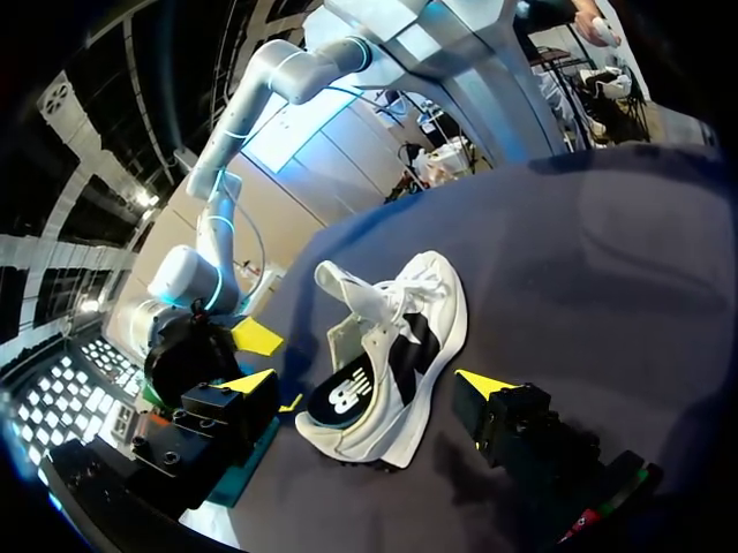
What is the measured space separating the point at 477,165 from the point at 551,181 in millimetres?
2083

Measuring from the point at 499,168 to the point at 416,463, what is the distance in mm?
531

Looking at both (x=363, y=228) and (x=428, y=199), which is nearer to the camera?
(x=428, y=199)

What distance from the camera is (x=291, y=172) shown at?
81.68 inches

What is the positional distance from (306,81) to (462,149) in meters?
2.10

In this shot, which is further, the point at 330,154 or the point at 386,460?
the point at 330,154

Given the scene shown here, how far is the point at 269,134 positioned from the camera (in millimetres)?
1661

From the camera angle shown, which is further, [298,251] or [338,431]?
[298,251]

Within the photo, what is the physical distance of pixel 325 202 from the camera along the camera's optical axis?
2319mm

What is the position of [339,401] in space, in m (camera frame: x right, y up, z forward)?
(-0.026, -0.115, 0.215)

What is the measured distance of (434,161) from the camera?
2.14 metres

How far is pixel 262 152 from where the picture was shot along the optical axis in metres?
1.74

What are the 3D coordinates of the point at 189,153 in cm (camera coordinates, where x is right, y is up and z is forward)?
(-445.6, 324.3, 427.8)

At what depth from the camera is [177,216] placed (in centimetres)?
168.8

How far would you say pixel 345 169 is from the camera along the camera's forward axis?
7.856 ft

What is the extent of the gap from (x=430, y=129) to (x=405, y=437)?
2.81 metres

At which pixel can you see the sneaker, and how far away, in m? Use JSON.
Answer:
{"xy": [399, 353], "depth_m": 0.217}

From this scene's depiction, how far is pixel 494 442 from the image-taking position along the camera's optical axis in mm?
60
